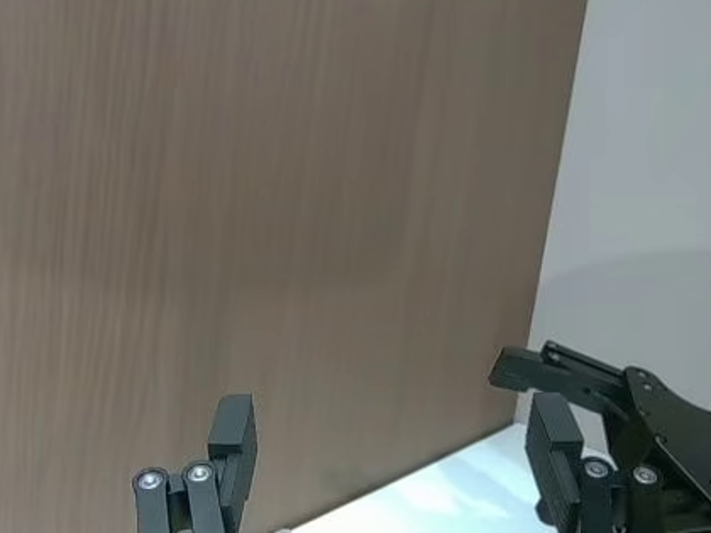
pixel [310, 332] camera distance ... 51.8 cm
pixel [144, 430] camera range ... 41.1 cm
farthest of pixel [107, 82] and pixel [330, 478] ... pixel [330, 478]
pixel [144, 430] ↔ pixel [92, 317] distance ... 8.7 cm
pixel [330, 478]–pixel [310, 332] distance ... 15.0 cm
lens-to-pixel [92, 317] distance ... 36.7 cm
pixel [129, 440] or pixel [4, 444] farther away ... pixel [129, 440]
